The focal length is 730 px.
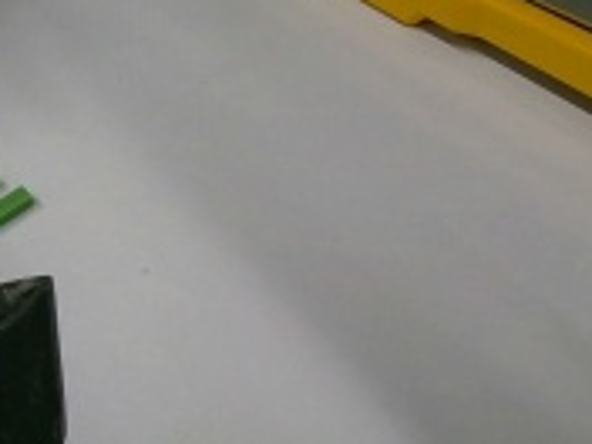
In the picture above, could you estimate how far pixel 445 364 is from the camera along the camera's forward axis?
17.9 cm

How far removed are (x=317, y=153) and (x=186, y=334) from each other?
3.08 inches

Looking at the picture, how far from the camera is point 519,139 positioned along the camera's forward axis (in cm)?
23.6

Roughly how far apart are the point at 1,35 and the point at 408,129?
17.9 cm

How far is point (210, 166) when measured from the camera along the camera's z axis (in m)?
0.241

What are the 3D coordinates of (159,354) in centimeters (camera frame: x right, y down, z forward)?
(-3.5, 3.4, 19.1)

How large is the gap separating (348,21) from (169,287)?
14.5 centimetres

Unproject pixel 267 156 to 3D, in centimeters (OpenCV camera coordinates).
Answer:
(-0.9, -2.1, 24.2)

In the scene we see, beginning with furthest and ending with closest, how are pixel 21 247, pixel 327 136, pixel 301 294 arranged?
pixel 327 136
pixel 21 247
pixel 301 294

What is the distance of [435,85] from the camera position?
261 mm

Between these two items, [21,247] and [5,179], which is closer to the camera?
[21,247]

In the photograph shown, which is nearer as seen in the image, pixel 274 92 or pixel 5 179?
pixel 5 179

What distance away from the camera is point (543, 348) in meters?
0.179

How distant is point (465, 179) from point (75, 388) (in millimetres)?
127

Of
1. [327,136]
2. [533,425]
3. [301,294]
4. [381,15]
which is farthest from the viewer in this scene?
[381,15]

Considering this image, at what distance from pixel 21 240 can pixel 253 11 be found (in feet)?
0.461

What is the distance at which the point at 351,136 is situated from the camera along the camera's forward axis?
0.804 ft

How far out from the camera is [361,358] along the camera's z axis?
18.3 cm

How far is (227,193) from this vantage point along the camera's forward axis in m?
0.232

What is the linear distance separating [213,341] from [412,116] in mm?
108

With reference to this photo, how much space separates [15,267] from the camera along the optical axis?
0.218 metres

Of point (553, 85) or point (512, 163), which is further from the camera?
point (553, 85)

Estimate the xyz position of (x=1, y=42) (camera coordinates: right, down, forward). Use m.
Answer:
(-0.119, -0.073, 0.309)
